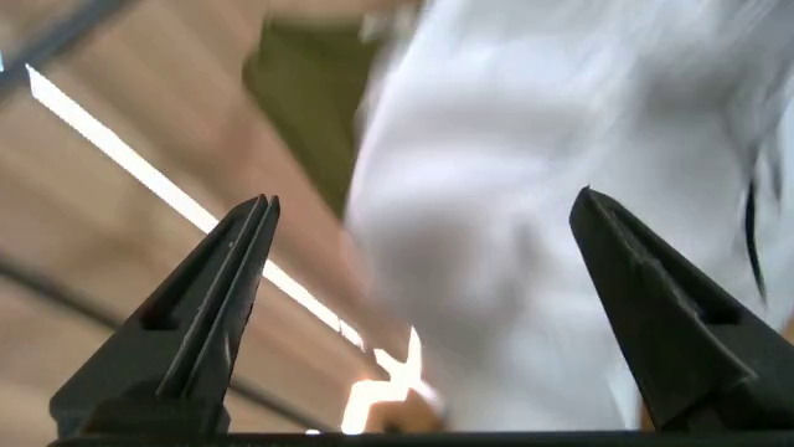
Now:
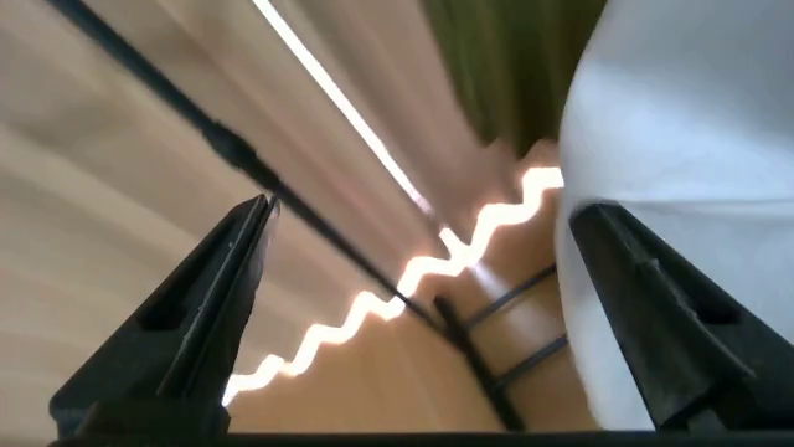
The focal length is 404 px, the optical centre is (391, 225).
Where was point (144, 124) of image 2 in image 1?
[72, 319]
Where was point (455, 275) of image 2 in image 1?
[402, 399]
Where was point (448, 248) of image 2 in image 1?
[387, 370]
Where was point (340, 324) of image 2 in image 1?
out of view
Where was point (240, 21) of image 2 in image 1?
[165, 218]
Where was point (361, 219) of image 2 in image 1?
[298, 360]
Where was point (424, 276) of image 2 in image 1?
[370, 401]
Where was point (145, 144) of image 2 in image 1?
[73, 336]
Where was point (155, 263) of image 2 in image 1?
out of view
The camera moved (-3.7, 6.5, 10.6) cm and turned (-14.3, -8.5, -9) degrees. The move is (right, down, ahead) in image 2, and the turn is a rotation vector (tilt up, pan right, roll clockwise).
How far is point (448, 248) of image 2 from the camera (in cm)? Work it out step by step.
Match in image 1: (387, 370)
Lens distortion: small
Without the rotation = (387, 370) rotated by (14.3, 8.5, 9) degrees = (432, 267)
Parallax in y = 267 - 248 = 19 px
Pixels from centre = 267 - 225 = 42 px
Depth = (focal length * move down - pixels from centre * move ahead) / parallax = (404 * 6.5 - 42 * 10.6) / 19 = (2626 - 445.2) / 19 = 2180.8 / 19 = 114.8 cm
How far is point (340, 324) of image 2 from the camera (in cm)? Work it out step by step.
Match in image 1: out of view, so can't triangulate
Depth: about 127.3 cm
